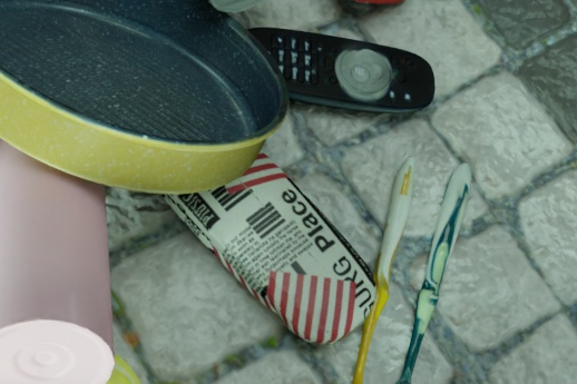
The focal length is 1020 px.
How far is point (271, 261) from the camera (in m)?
0.584
